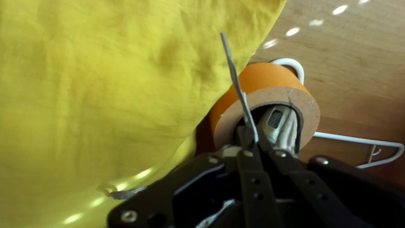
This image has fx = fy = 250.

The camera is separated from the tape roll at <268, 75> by 25.0 cm.
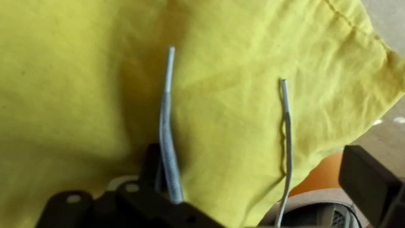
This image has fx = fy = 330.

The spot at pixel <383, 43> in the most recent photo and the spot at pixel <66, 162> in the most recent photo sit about 20.6 cm from each other.
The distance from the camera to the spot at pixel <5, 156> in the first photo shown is 15.6 cm.
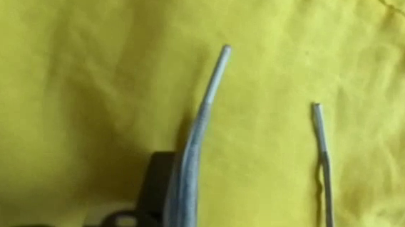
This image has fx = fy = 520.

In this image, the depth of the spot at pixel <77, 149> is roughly 17.2 cm.
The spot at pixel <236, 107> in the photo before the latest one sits 17.3 cm from the camera.
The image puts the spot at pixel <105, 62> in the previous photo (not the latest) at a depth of 14.1 cm.
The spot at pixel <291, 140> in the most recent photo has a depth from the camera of 20.1 cm.
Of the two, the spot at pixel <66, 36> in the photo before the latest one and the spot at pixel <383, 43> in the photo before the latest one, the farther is the spot at pixel <383, 43> in the photo before the latest one.
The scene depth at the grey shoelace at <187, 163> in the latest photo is 18.0 cm.
